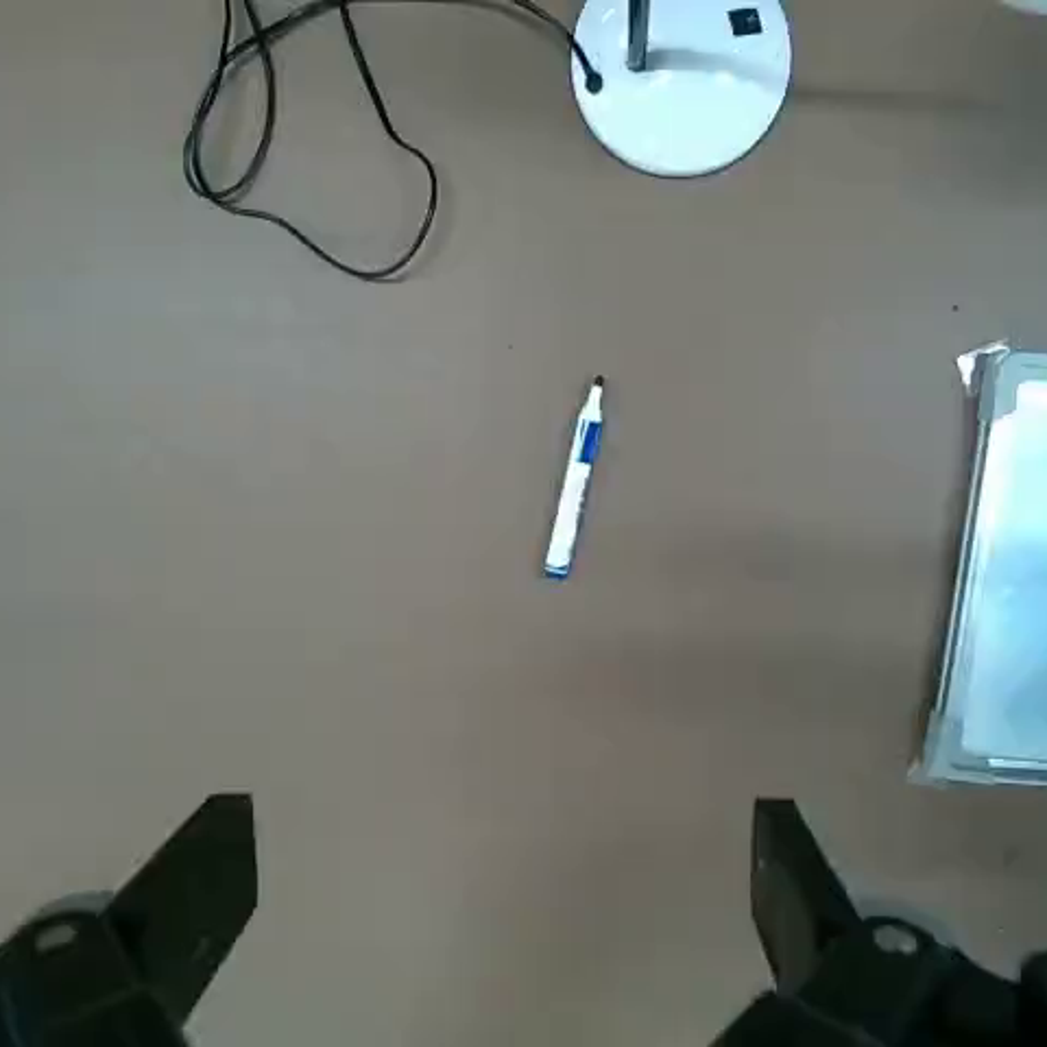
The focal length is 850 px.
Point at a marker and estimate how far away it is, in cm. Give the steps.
Position in the image: (590, 415)
Edge pixels: (555, 577), (600, 375)
Size in the image = √((600 - 555)² + (577 - 375)²) = 207 px
Actual size ≈ 13.7 cm
Distance = focal length · actual size / size in the image = 850 · 13.7 / 207 = 56.3 cm
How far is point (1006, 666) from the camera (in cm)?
58.1
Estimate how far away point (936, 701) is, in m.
0.59
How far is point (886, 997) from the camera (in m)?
0.09
